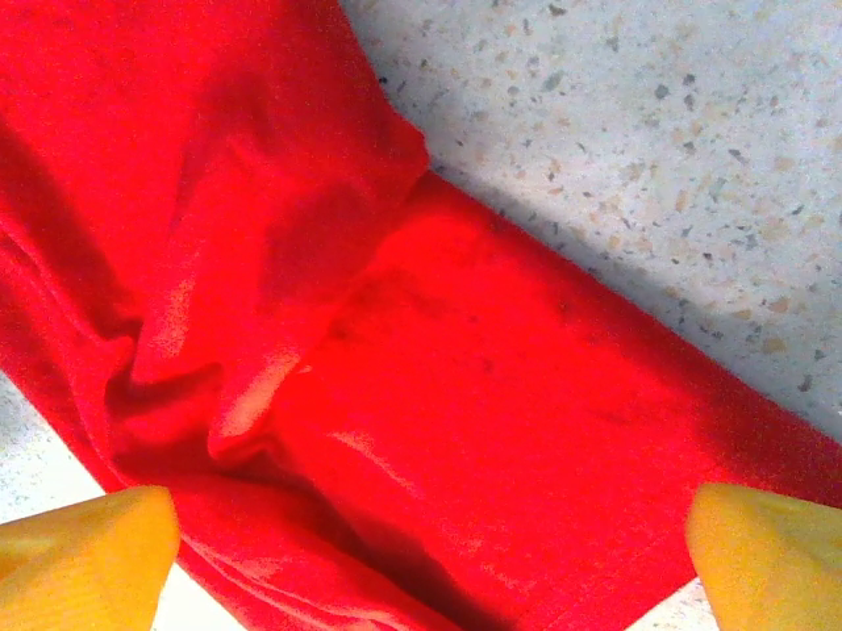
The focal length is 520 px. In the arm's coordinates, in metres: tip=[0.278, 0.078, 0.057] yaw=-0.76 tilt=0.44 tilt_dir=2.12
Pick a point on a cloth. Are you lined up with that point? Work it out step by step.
Cloth: at (404, 423)
Going straight down, the gripper lands at: (499, 406)
Gap right in the image ≈ -0.026 m
Gap up in the image ≈ -0.010 m
Image right, in the arm's axes = (cos(yaw), sin(yaw)) = (cos(-0.76), sin(-0.76)) = (0.725, -0.689)
Image up, in the arm's axes = (-sin(yaw), cos(yaw)) = (0.689, 0.725)
Move = gap right × image right + gap up × image up = -0.026 × (0.725, -0.689) + (-0.010) × (0.689, 0.725) = (-0.026, 0.011) m
Target = tip + move = (0.278, 0.078) + (-0.026, 0.011) = (0.252, 0.089) m
Length of the move = √((-0.026)² + 0.011²) = 0.028 m
Lined up (within 0.02 m)? 0.028 ≥ 0.02, so no
